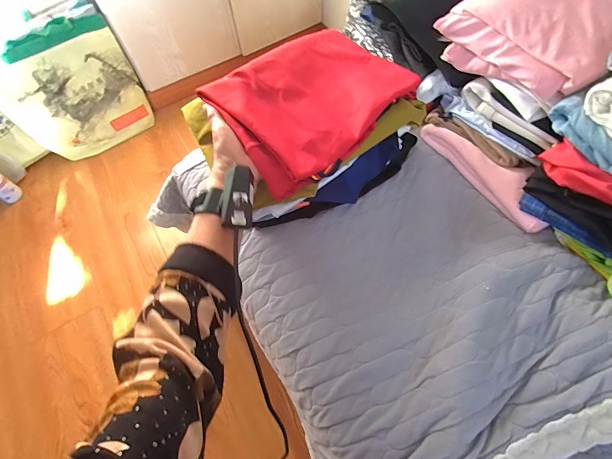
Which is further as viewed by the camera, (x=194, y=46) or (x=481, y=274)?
(x=194, y=46)

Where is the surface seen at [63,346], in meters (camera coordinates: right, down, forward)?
(-0.626, 0.303, 0.857)

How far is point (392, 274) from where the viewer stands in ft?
1.501

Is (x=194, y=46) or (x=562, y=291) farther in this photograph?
(x=194, y=46)

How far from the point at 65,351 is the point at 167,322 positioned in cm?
76.8

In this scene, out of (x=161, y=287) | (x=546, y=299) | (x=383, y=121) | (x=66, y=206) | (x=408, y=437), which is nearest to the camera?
(x=161, y=287)

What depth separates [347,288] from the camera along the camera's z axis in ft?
1.467

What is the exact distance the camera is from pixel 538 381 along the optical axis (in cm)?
37.5

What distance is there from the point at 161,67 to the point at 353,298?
1.114m

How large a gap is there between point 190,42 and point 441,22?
0.933m

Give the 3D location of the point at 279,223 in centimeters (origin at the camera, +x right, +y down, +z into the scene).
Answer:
(-4.1, -0.9, 51.3)

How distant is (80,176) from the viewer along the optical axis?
44.84 inches

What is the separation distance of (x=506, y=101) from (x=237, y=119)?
39.5cm

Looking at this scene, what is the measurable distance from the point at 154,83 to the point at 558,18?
116.4 centimetres

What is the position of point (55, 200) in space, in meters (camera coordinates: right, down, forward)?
(-0.817, -0.094, 1.081)

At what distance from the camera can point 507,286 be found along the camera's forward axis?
16.19 inches

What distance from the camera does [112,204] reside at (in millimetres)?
1076

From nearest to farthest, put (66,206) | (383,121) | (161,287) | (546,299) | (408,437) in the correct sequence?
(161,287)
(408,437)
(546,299)
(383,121)
(66,206)

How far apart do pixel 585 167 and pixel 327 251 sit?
33.6 centimetres

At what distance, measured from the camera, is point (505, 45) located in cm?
45.8

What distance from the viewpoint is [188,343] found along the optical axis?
1.001 feet

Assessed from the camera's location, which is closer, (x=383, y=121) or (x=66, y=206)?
(x=383, y=121)

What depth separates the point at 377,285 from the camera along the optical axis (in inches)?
17.71
